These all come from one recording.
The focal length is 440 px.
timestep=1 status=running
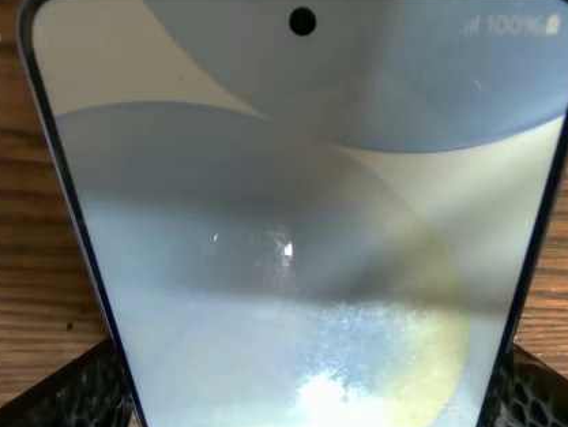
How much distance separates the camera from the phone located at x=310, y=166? 6.7 centimeters
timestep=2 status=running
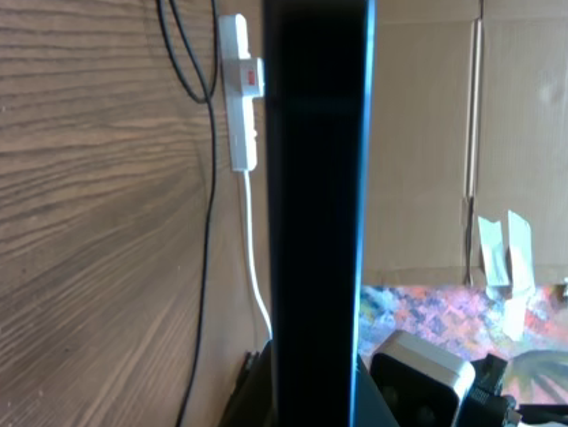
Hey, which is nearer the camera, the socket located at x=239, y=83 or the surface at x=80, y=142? the surface at x=80, y=142
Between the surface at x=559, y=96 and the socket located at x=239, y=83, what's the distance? 71.7 centimeters
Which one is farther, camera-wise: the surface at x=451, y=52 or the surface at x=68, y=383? the surface at x=451, y=52
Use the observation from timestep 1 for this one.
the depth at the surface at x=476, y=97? 6.0 centimeters
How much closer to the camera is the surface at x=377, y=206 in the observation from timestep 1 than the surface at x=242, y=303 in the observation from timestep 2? 59.2 centimeters
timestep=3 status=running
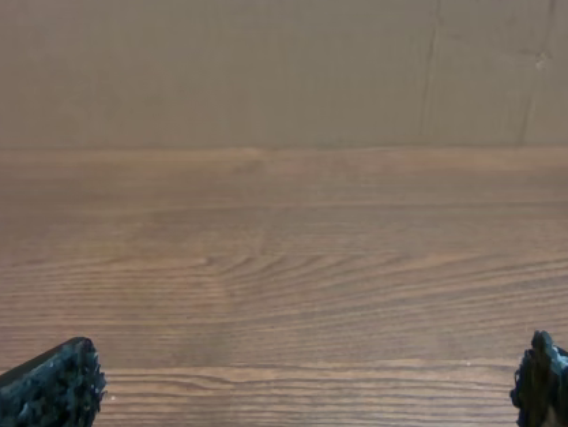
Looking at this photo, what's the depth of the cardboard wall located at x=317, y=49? 54.2 centimeters
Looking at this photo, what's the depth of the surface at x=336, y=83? 56.3 centimeters
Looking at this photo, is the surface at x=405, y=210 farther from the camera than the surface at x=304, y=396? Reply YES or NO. YES
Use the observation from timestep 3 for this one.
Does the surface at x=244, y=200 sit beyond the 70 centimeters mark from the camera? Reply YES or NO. NO
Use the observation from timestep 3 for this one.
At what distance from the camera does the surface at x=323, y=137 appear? 60.1 centimeters
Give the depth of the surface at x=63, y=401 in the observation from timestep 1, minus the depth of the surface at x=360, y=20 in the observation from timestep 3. -45.2 centimeters
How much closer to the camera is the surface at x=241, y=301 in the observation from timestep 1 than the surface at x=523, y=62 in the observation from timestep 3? 45.8 centimeters
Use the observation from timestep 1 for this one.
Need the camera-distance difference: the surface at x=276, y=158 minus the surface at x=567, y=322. -3.1 centimeters
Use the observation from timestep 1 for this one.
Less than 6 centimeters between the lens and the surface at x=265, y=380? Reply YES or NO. NO
